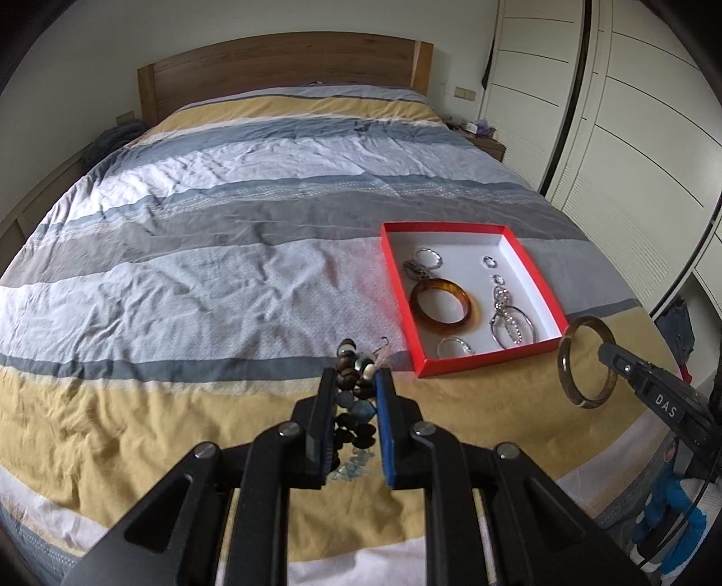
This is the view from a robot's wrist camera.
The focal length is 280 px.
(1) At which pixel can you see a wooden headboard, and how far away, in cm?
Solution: x=280, y=72, 114.8 cm
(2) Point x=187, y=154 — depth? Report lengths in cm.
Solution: about 68.8 cm
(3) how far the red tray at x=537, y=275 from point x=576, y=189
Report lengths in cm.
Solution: about 123.8 cm
